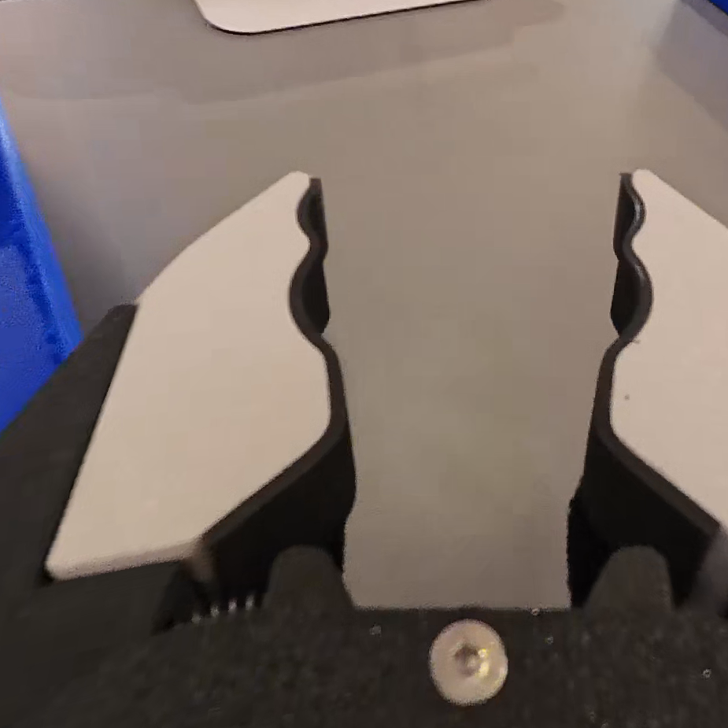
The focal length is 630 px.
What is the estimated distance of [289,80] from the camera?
37.5 centimetres

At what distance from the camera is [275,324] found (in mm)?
91

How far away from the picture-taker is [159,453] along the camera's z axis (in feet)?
0.257

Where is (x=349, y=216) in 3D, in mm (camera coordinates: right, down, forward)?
(-6, -76, 313)

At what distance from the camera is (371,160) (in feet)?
1.099

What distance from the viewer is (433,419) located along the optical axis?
0.256 metres

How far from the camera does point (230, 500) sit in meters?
0.073

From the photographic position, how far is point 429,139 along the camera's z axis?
34.5 cm

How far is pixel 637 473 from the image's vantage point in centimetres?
6.8

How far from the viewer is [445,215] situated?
31.3 cm
